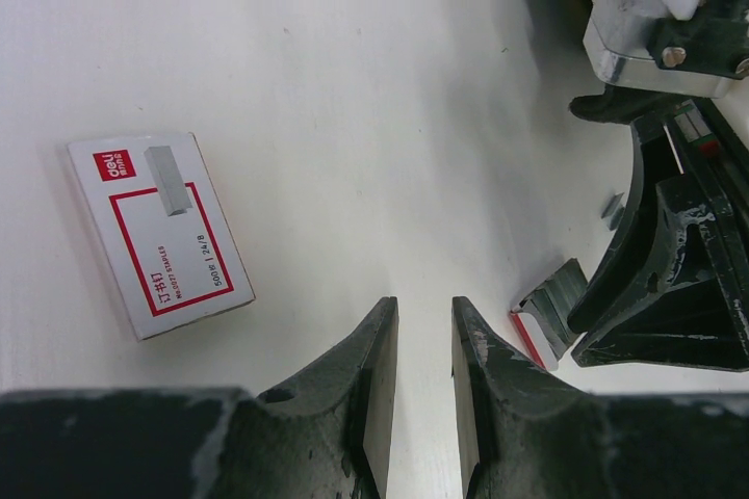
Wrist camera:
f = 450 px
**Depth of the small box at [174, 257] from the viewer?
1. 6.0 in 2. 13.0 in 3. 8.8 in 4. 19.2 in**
1

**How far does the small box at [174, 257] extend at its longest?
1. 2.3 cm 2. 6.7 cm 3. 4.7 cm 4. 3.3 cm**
2

